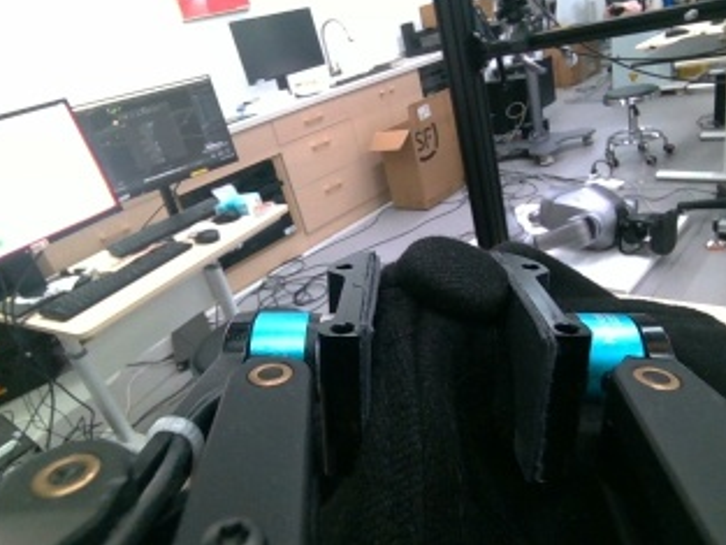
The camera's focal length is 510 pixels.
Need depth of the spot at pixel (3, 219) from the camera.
141.0 centimetres
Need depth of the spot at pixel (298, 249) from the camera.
307.5 centimetres
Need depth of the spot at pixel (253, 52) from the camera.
308.9 centimetres
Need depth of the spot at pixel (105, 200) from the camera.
161.6 centimetres
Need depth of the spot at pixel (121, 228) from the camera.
219.5 centimetres
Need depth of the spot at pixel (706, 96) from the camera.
388.8 centimetres
